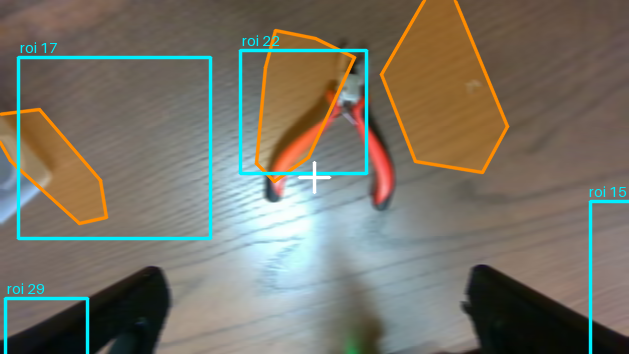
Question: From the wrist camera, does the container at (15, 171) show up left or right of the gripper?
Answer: That's left.

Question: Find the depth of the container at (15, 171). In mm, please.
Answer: 202 millimetres, roughly.

